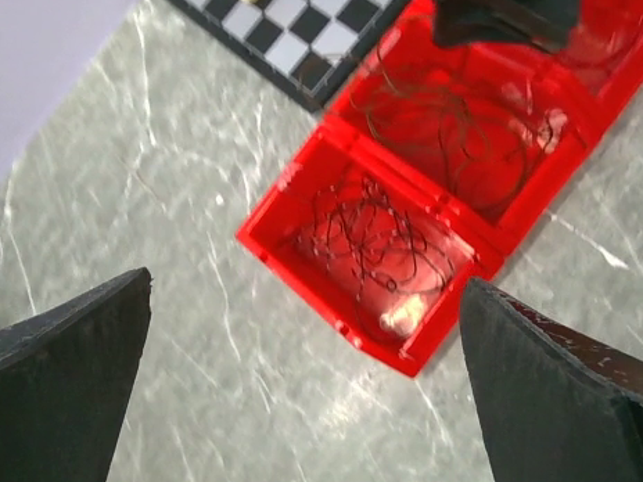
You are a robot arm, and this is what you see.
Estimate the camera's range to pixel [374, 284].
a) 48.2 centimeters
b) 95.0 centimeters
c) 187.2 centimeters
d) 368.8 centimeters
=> a
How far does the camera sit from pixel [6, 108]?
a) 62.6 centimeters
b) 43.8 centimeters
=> a
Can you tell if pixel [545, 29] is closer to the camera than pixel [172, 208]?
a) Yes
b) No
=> a
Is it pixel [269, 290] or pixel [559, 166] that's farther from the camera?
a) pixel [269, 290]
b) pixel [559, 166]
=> a
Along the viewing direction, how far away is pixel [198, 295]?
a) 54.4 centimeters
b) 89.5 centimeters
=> a
